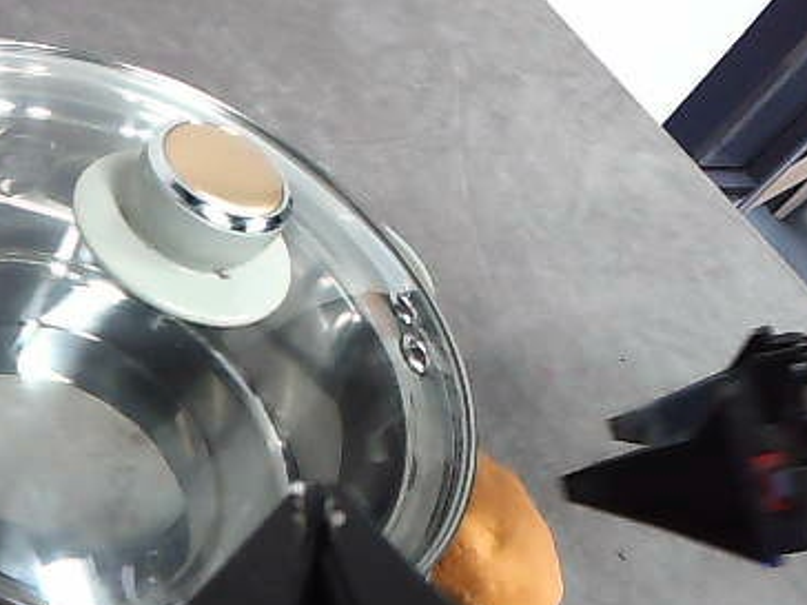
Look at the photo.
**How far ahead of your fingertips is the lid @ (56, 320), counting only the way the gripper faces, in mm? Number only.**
263

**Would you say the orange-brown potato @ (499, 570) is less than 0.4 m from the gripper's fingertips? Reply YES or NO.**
YES

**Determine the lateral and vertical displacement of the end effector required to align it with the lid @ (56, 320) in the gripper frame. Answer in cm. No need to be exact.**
10 to the left / 7 down

